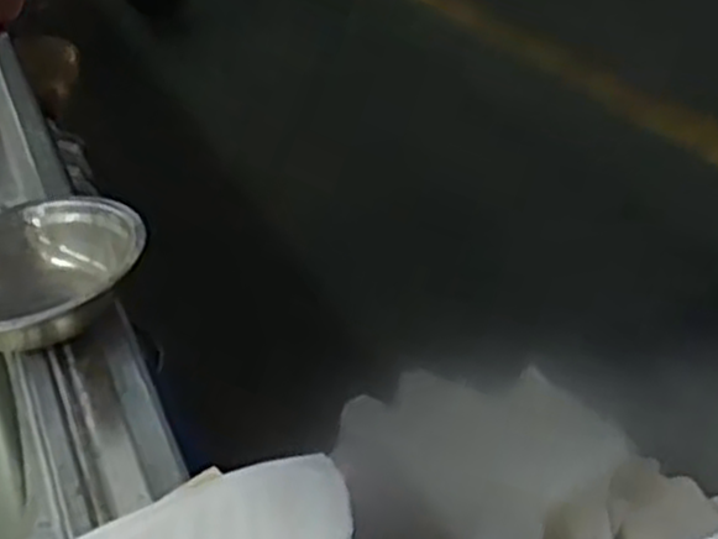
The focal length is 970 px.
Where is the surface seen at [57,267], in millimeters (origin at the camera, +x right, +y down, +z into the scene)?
(-228, -1, 726)

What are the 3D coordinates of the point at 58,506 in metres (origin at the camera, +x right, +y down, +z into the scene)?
(-0.172, 0.135, 0.550)

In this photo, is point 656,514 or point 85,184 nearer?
point 656,514

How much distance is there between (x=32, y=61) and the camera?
1.934m

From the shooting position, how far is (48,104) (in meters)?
1.889

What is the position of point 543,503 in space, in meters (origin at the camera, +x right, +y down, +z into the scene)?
(0.203, 0.259, 1.087)

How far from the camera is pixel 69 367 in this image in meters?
0.662

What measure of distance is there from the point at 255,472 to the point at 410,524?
1.988 ft

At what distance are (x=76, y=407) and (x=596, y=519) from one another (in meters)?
0.649

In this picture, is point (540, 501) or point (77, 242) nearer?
point (77, 242)

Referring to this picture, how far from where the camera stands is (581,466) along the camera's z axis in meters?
1.083

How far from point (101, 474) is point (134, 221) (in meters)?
0.206

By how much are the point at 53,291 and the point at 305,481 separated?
0.974 ft

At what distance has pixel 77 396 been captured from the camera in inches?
24.97

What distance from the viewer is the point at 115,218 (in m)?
0.728

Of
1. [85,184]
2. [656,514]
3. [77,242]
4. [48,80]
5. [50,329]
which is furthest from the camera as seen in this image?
[48,80]

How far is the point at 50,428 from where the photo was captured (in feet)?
1.995

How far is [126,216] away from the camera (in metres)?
0.725

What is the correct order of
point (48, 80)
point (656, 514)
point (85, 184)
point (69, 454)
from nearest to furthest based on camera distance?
point (69, 454), point (656, 514), point (85, 184), point (48, 80)

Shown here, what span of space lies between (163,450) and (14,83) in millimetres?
732

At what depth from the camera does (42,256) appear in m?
0.723

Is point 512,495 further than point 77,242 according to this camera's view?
Yes

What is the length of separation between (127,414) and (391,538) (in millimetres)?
563
